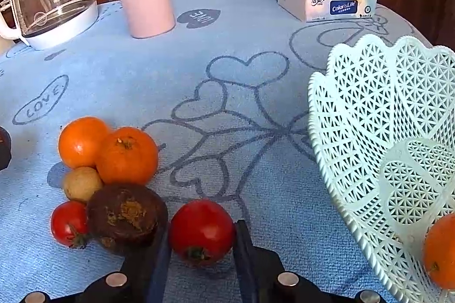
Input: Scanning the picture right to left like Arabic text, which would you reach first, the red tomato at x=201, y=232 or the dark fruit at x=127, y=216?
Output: the red tomato
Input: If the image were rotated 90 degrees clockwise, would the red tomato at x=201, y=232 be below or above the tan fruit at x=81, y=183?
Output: below
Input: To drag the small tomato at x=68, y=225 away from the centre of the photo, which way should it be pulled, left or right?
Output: left
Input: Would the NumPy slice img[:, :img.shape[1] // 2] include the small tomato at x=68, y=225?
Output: yes
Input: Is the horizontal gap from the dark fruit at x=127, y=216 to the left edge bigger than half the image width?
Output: no
